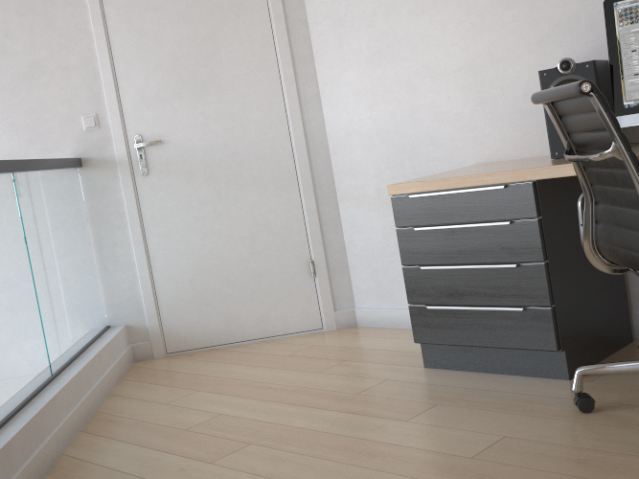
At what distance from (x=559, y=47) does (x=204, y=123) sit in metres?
1.78

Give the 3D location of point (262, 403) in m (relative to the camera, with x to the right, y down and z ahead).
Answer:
(-0.22, 0.64, 3.30)

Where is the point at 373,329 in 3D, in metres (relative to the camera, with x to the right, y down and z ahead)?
(0.27, 0.45, 4.30)

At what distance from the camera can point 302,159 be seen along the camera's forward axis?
432 centimetres

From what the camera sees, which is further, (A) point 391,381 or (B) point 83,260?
(B) point 83,260

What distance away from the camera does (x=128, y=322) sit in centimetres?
440

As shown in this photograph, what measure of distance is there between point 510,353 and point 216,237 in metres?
1.77

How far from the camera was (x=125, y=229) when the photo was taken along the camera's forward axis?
435 centimetres

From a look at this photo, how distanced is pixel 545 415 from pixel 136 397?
1801 millimetres

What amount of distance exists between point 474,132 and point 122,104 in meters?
1.78

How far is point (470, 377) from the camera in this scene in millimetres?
3223

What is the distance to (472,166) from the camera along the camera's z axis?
3.67m

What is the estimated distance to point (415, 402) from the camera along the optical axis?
3028mm

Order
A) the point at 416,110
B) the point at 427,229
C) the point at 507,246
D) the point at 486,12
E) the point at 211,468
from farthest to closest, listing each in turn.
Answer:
1. the point at 416,110
2. the point at 486,12
3. the point at 427,229
4. the point at 507,246
5. the point at 211,468

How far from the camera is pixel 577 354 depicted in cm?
306

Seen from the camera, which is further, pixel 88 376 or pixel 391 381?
pixel 88 376

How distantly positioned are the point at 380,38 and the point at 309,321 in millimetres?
1470

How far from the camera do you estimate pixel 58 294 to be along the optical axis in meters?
3.65

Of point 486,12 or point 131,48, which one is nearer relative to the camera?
point 486,12

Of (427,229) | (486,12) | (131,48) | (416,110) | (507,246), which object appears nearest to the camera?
(507,246)

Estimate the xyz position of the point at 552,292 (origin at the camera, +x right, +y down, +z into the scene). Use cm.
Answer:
(79, 18, 297)

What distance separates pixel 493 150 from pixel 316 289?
125 cm

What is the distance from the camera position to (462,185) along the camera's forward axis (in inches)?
122
